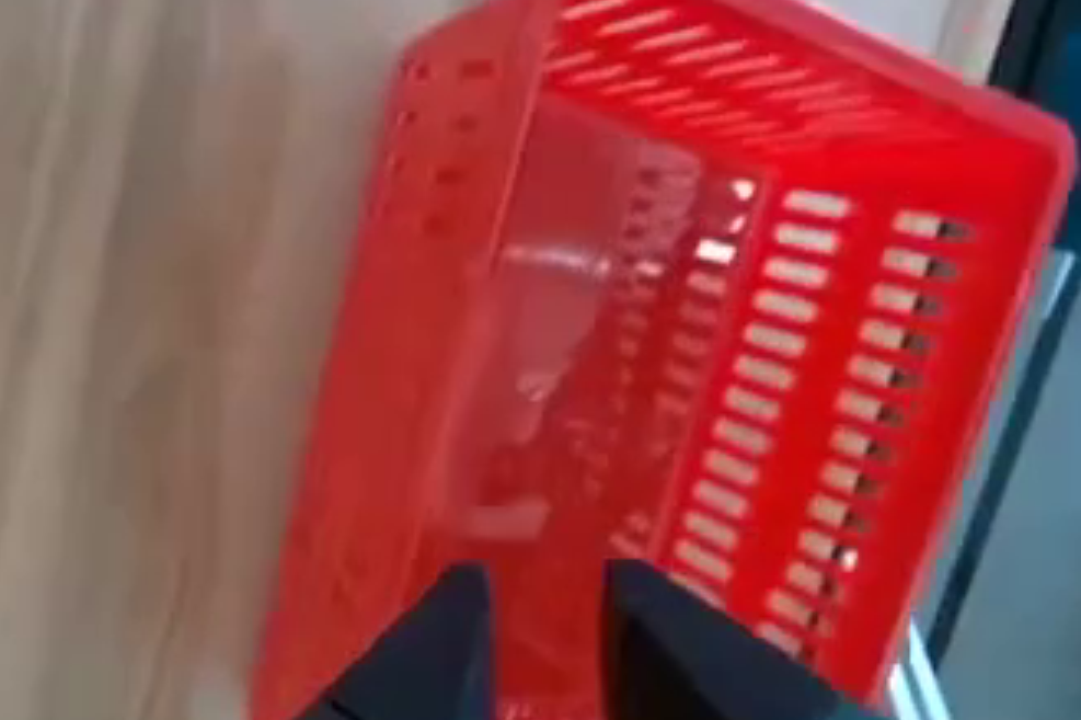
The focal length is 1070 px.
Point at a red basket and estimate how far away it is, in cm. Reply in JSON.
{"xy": [711, 215], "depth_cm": 21.5}
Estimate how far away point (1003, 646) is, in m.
2.070
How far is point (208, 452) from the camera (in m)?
0.182
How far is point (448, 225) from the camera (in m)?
0.140
